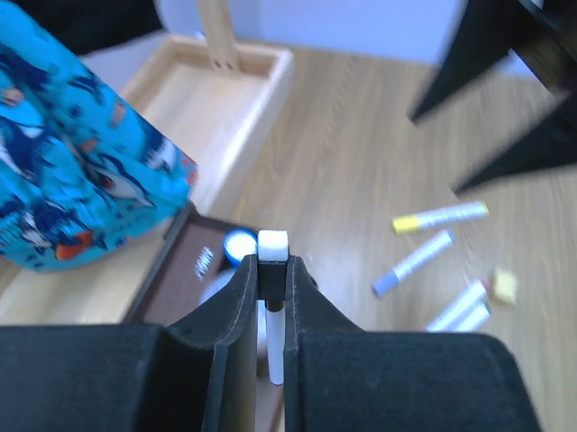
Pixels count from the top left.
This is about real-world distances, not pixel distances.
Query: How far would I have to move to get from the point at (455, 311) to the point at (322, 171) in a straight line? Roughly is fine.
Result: 25 cm.
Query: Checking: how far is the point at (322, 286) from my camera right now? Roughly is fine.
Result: 41 cm.
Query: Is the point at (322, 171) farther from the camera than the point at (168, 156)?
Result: Yep.
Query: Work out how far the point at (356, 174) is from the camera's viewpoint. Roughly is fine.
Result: 50 cm.
